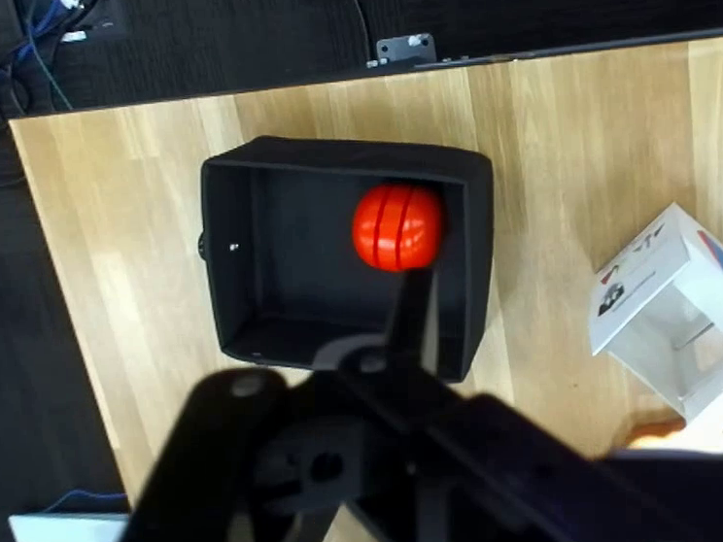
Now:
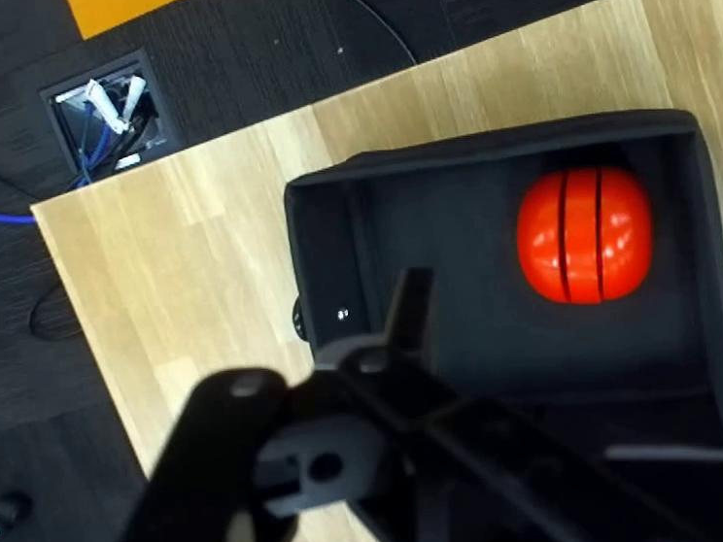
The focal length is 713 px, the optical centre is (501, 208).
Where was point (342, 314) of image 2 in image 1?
[233, 247]
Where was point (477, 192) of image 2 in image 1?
[340, 180]
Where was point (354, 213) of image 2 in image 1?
[253, 180]
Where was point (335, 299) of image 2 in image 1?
[229, 237]
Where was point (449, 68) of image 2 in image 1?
[334, 93]
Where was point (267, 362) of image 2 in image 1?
[177, 266]
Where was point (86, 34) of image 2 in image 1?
out of view
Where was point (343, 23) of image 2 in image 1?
out of view
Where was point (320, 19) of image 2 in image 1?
out of view
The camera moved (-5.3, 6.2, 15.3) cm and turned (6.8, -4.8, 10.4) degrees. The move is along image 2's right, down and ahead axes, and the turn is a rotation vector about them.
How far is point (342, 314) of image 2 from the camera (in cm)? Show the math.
In image 1: (233, 247)
Lens distortion: small
Without the rotation = (233, 247) rotated by (-6.8, 4.8, -10.4) degrees = (314, 372)
Parallax in y = 372 - 314 = 58 px
Pixels from centre = 372 - 208 = 164 px
Depth = (focal length * move down - pixels from centre * move ahead) / parallax = (713 * 6.2 - 164 * 15.3) / 58 = (4420.6 - 2509.2) / 58 = 1911.4 / 58 = 33.0 cm
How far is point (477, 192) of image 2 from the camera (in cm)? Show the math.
In image 1: (340, 180)
Lens distortion: small
Without the rotation = (340, 180) rotated by (-6.8, 4.8, -10.4) degrees = (406, 288)
Parallax in y = 288 - 192 = 96 px
Pixels from centre = 288 - 208 = 80 px
Depth = (focal length * move down - pixels from centre * move ahead) / parallax = (713 * 6.2 - 80 * 15.3) / 96 = (4420.6 - 1224) / 96 = 3196.6 / 96 = 33.3 cm
